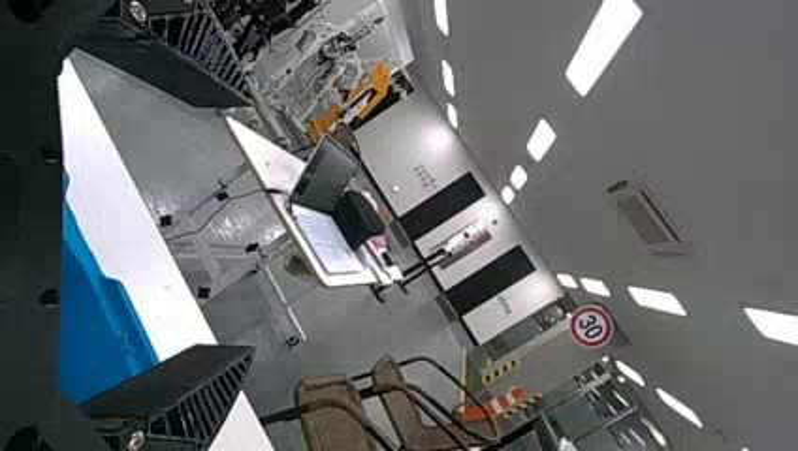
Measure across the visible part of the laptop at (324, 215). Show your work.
Actual size ≈ 39.2 cm
Edges: (322, 138), (327, 271)
Size in the image = √((327 - 322)² + (271 - 138)²) = 133 px
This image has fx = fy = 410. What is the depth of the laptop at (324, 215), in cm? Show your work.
Distance from the camera = focal length × actual size / size in the image = 410 × 39.2 / 133 = 120.8 cm
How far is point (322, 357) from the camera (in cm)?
251.2
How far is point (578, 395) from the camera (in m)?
8.788
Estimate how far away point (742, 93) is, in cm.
219.9
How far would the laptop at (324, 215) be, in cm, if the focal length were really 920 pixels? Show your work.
Distance from the camera = focal length × actual size / size in the image = 920 × 39.2 / 133 = 271.2 cm
